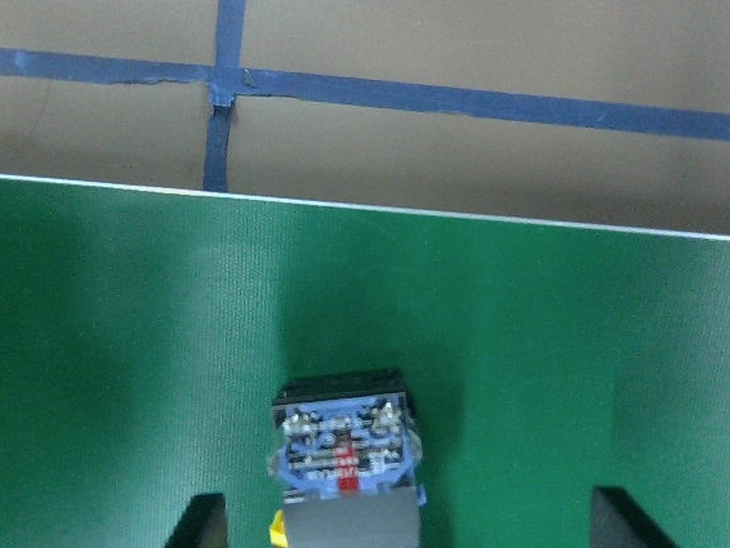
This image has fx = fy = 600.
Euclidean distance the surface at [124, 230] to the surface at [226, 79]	8.7 centimetres
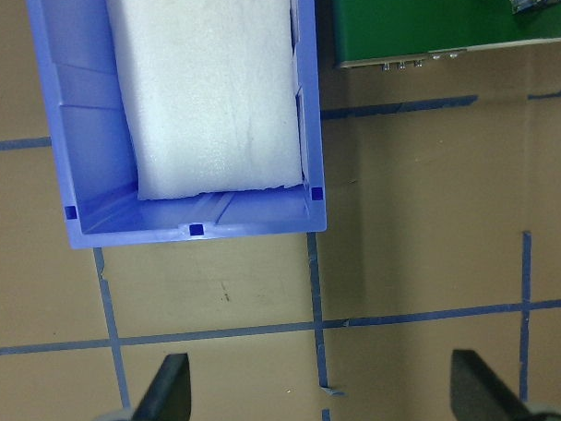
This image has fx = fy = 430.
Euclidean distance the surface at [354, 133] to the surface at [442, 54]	11.8 centimetres
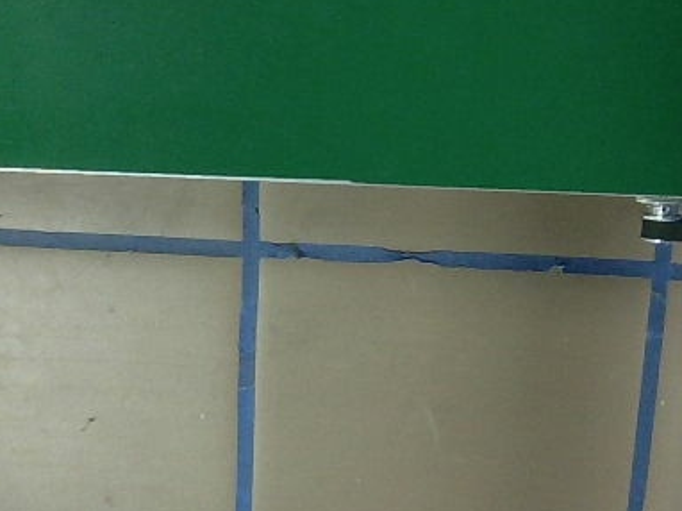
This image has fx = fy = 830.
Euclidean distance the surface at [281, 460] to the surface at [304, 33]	25.9 centimetres
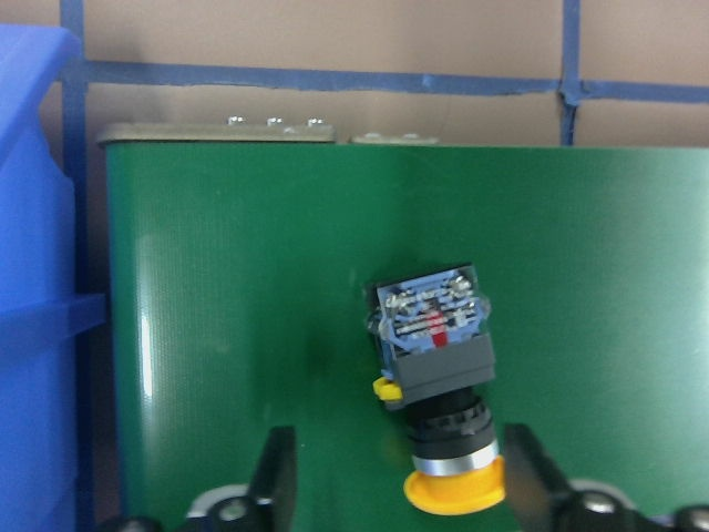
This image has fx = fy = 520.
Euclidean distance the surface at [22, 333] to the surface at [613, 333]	22.4 centimetres
